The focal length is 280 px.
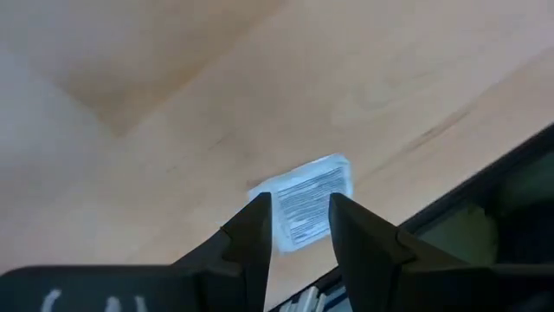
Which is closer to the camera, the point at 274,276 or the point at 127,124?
the point at 127,124

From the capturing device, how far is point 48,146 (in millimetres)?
99

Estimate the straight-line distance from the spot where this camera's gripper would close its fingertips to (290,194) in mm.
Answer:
27

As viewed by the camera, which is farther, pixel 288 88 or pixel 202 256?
pixel 288 88

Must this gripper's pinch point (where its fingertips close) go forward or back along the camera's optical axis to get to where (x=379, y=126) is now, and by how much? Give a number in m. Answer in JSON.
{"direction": "forward", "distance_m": 0.019}

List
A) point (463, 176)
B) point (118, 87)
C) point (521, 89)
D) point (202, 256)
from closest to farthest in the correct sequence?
point (202, 256) < point (118, 87) < point (521, 89) < point (463, 176)

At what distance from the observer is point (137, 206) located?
12.0 centimetres

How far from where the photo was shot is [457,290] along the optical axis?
0.043 metres

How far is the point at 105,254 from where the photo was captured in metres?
0.129

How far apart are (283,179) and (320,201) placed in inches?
1.01

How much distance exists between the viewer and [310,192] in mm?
139

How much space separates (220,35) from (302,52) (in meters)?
0.030

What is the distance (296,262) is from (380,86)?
0.107m

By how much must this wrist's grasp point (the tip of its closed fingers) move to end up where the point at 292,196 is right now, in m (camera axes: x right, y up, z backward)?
(-0.004, 0.001, -0.027)

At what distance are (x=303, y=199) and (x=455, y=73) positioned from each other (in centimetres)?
9.0

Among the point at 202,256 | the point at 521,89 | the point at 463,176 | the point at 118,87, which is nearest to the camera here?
the point at 202,256

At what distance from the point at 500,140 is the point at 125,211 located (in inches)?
7.67

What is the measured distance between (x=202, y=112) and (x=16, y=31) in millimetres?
57

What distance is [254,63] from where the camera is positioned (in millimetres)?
102

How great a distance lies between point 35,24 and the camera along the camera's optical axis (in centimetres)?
8.1

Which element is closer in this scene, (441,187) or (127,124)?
(127,124)

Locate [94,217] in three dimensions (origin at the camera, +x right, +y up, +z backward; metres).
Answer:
(-0.078, -0.025, -0.118)

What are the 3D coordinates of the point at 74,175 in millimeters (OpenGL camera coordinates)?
(-79, -7, -106)

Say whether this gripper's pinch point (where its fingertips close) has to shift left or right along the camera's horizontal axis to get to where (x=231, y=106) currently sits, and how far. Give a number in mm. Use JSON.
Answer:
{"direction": "left", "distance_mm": 28}

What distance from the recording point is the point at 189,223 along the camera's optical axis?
131 mm

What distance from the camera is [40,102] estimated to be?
9.1 cm

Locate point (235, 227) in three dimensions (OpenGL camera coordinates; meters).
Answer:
(-0.012, -0.018, -0.074)
